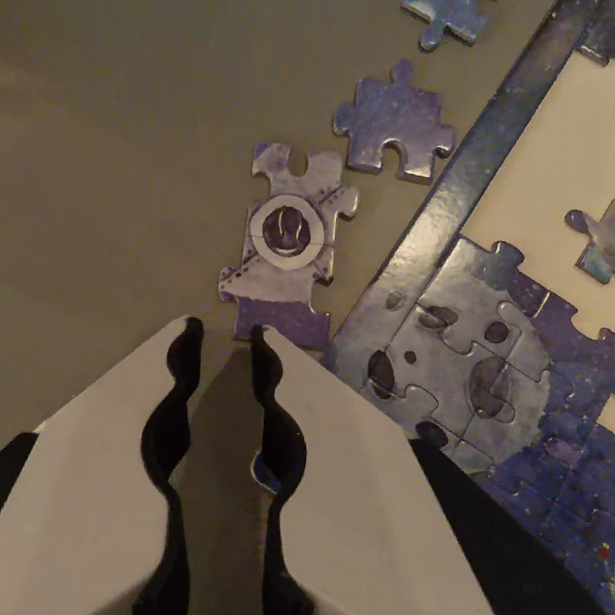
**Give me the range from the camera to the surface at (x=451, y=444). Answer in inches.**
Roughly 6.4 in.

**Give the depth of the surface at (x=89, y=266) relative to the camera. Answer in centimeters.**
I'd estimate 15.6 cm.

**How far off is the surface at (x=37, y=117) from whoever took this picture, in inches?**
Around 6.6 in.

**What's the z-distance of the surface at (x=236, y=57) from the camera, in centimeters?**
Looks like 18.7 cm.

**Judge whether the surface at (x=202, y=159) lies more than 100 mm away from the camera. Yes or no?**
yes

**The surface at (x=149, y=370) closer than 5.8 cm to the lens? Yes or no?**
no

